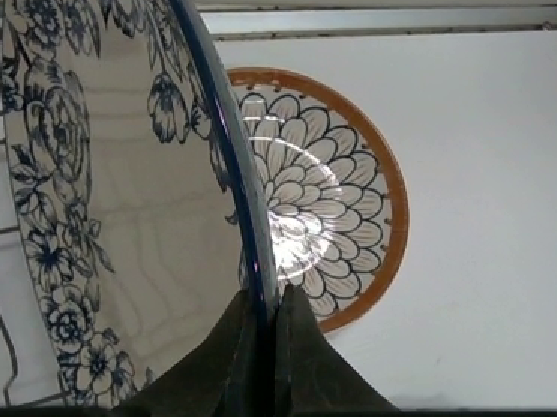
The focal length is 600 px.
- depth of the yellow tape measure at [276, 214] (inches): Not in this picture.
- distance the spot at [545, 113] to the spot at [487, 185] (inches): 4.4
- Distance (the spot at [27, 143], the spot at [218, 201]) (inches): 5.6
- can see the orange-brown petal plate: Yes.
